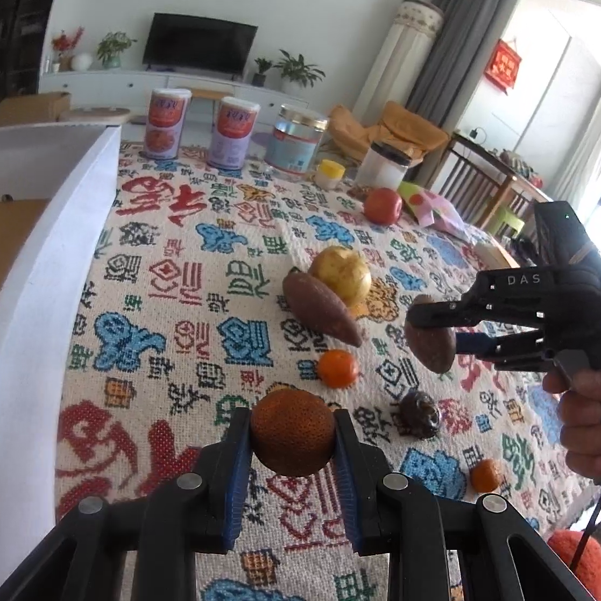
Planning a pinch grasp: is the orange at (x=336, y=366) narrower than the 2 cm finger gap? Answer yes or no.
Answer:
No.
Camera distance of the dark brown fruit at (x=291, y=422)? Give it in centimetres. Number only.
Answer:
10.6
